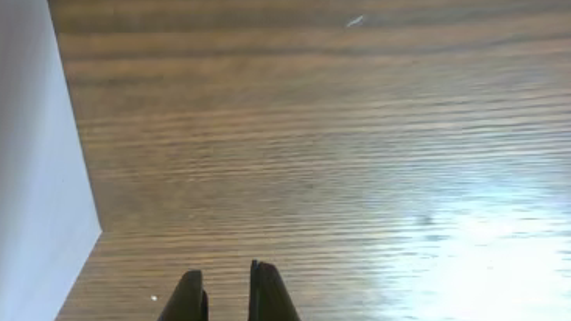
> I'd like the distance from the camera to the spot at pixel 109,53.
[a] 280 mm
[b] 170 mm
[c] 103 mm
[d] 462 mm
b
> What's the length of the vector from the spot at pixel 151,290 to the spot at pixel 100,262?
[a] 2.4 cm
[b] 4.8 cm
a
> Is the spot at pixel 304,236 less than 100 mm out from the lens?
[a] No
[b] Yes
a
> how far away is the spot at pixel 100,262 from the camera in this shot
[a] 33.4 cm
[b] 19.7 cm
b
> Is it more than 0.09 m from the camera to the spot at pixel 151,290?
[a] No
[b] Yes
b
